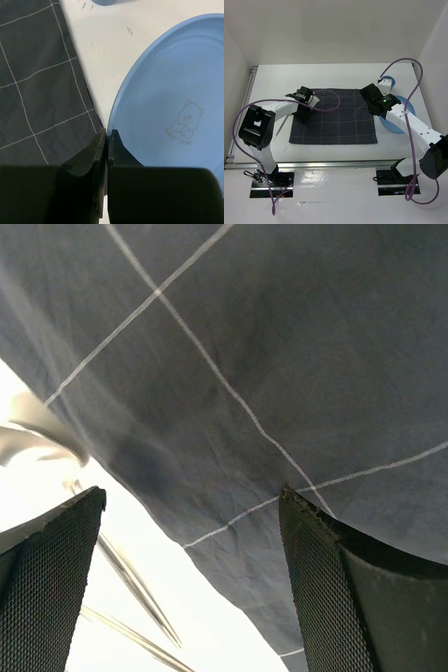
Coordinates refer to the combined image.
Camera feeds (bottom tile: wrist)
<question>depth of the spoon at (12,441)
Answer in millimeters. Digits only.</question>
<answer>150</answer>
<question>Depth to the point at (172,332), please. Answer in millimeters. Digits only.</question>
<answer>116</answer>
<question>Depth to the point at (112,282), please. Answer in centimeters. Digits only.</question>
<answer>11.2</answer>
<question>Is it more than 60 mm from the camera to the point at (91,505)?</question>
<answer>Yes</answer>
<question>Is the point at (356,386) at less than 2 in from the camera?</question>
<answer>No</answer>
